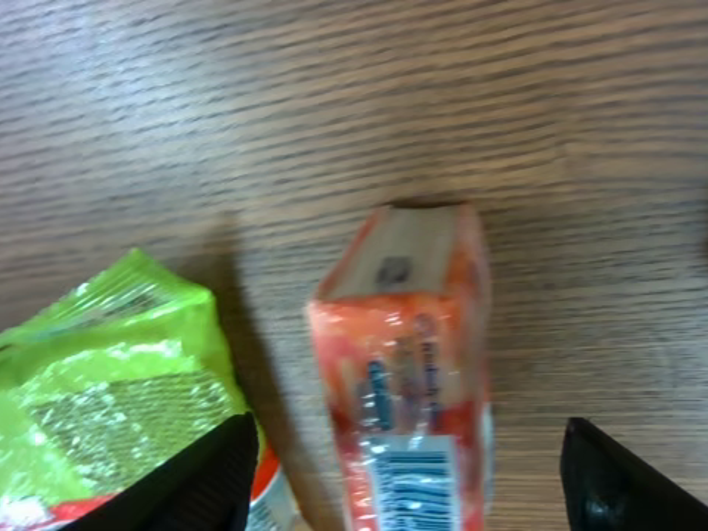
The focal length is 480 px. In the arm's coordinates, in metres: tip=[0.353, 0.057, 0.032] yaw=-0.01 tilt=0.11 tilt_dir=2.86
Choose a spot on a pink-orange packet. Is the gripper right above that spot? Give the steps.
Pink-orange packet: at (398, 325)
Spot straight below the gripper: (407, 439)
Gap right in the picture: about 0.000 m
Gap up in the picture: about 0.032 m
Picture right, in the arm's axes = (cos(yaw), sin(yaw)) = (cos(-0.01), sin(-0.01)) = (1.000, -0.010)
Picture up, in the arm's axes = (-sin(yaw), cos(yaw)) = (0.010, 1.000)
Move = gap right * picture right + gap up * picture up = 0.000 * (1.000, -0.010) + 0.032 * (0.010, 1.000) = (0.000, 0.032) m
New position = tip + move = (0.353, 0.057) + (0.000, 0.032) = (0.353, 0.089) m
Distance to move = sqrt(0.000^2 + 0.032^2) = 0.032 m
Lined up (within 0.02 m)? 0.032 >= 0.02, so no
